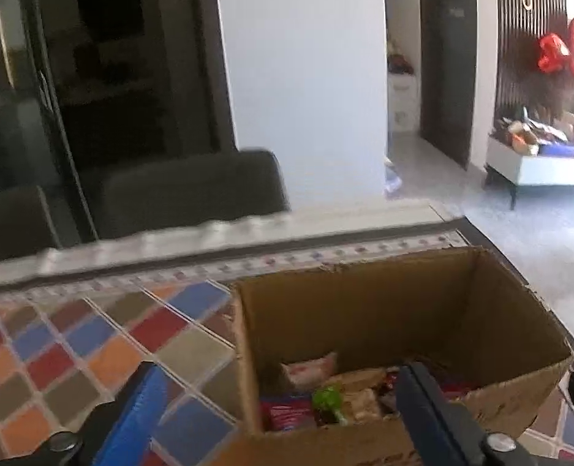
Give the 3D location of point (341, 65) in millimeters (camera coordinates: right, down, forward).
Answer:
(203, -631, 1303)

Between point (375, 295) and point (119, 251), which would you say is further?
point (119, 251)

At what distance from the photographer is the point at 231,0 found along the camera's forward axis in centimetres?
112.4

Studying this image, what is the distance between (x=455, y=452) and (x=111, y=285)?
59.1cm

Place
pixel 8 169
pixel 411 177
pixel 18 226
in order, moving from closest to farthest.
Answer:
pixel 18 226, pixel 8 169, pixel 411 177

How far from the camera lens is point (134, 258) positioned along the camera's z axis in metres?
0.627

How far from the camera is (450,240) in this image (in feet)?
1.971

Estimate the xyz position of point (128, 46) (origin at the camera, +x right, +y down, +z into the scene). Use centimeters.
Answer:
(-76.8, -93.6, 158.0)

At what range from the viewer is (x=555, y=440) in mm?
271

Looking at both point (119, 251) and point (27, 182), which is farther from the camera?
point (27, 182)

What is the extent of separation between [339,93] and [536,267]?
4.422 ft

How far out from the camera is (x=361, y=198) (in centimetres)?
160.3

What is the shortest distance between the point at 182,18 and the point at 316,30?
51.9cm

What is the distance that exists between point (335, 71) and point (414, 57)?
7.977 ft

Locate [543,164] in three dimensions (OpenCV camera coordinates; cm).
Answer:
(163.1, -47.7, 197.4)

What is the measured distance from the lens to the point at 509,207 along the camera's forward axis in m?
2.208

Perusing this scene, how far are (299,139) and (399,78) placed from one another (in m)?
2.397

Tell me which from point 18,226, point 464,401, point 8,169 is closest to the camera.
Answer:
point 464,401

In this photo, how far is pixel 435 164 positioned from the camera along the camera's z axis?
288.1 centimetres

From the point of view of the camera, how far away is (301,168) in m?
1.491

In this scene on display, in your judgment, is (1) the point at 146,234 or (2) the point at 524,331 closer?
(2) the point at 524,331

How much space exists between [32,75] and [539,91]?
3.001m

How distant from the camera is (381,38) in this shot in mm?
1263
